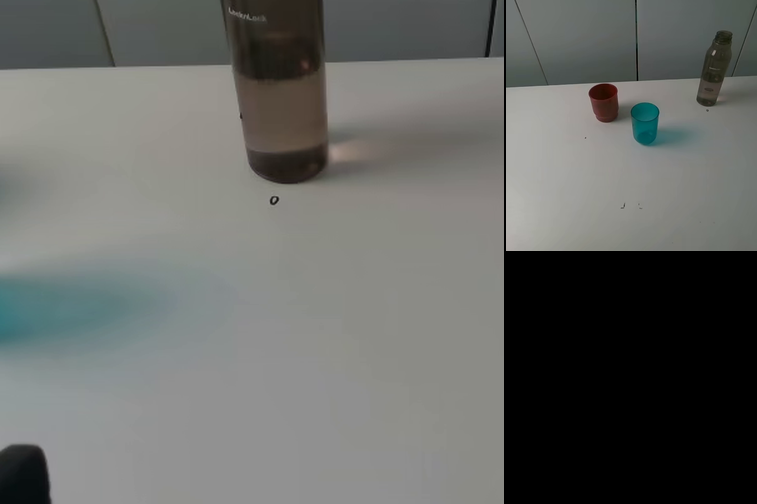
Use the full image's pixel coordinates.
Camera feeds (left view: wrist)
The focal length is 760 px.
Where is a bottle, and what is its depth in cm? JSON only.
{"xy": [282, 84], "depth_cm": 46.3}
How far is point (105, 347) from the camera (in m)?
0.42
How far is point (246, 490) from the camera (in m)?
0.35
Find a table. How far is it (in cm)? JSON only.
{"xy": [481, 348], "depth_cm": 40.8}
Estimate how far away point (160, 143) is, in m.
0.55
